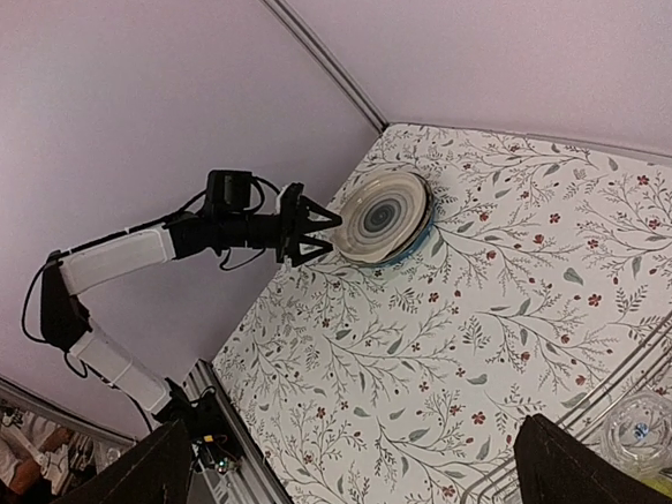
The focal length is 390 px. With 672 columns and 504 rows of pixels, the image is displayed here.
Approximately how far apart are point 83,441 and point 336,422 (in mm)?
1151

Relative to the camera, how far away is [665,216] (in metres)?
0.38

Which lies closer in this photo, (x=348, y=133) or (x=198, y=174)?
(x=198, y=174)

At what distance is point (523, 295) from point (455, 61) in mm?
399

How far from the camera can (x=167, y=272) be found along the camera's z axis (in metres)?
0.78

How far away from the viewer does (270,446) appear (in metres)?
0.60

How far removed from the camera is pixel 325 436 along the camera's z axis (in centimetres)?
54.8

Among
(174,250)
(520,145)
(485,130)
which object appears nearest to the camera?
(174,250)

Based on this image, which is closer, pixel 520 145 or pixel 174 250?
pixel 174 250

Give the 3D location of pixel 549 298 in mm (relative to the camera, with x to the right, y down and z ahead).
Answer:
(268, 59, 443)

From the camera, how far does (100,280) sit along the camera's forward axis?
506 millimetres

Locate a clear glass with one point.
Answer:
[642, 430]

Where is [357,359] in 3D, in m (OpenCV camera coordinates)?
(0.033, 0.166, 0.592)

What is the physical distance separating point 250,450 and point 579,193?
2.214 feet

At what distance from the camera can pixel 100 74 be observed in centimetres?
59.7

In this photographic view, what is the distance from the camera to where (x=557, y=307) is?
1.412 feet

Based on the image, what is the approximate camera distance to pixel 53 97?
0.56 metres

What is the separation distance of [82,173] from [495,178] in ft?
2.46
